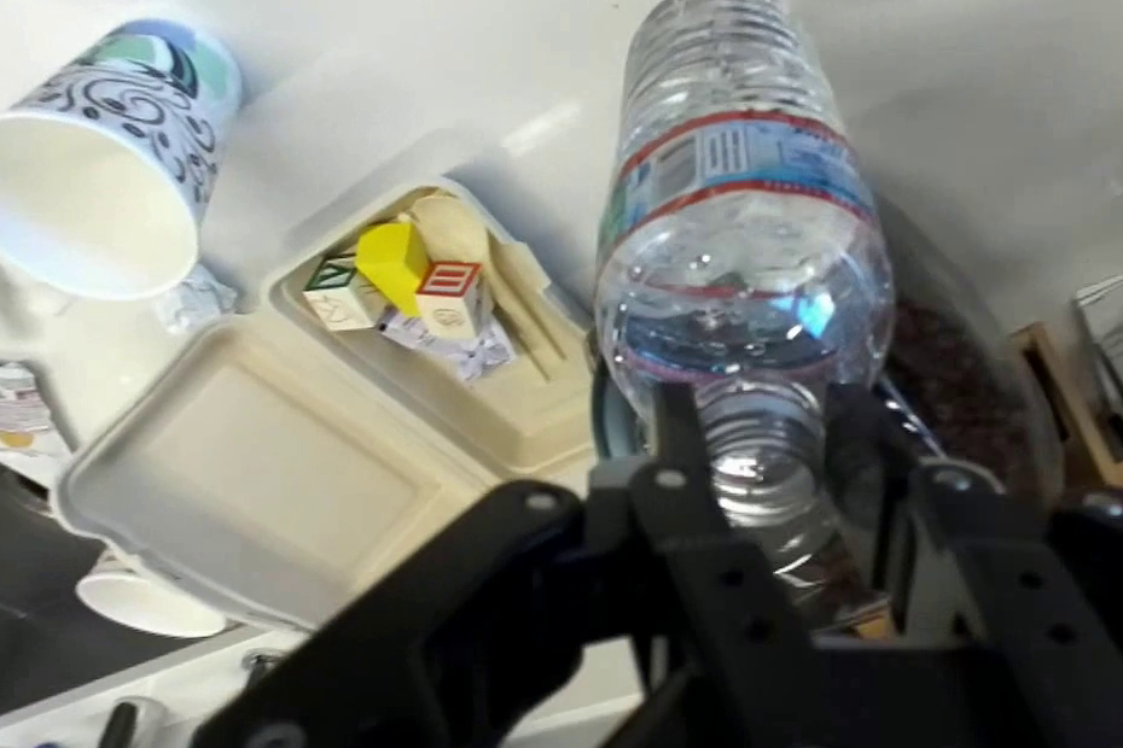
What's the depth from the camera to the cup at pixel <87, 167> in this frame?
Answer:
13.7 in
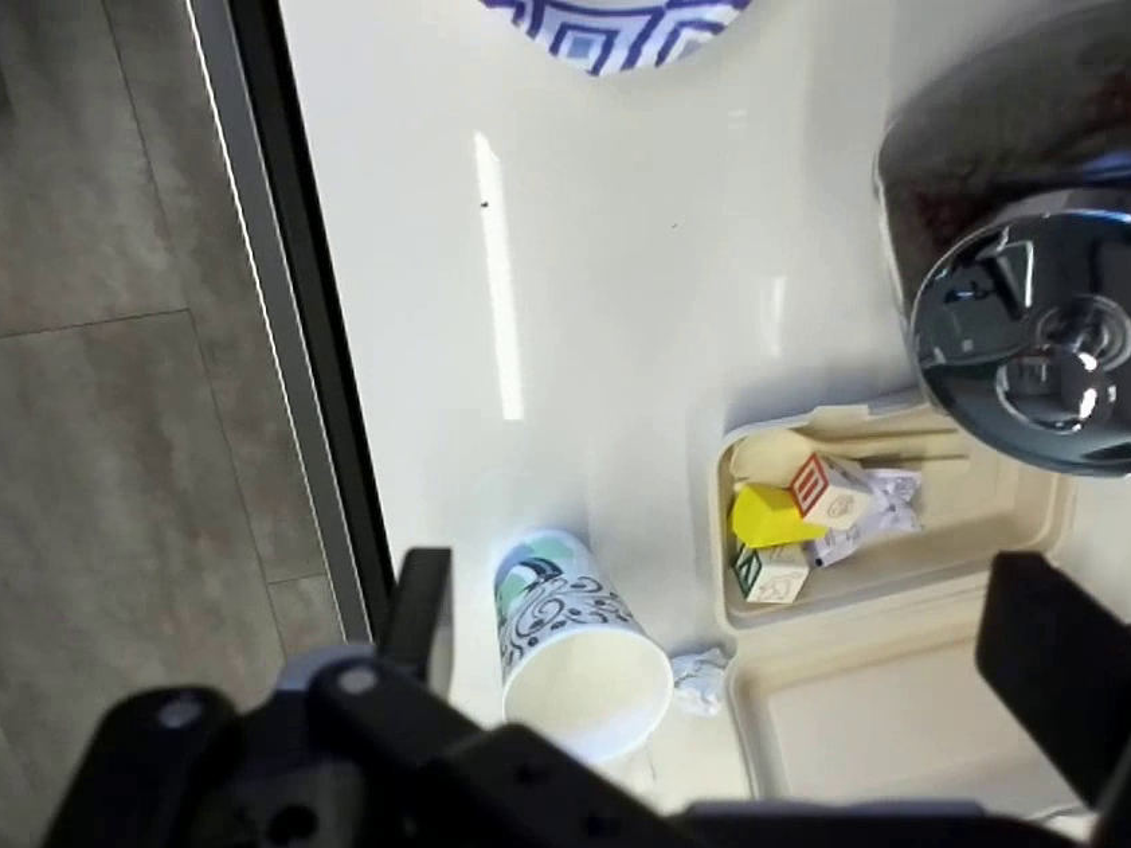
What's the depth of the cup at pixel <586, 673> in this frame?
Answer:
19.6 in
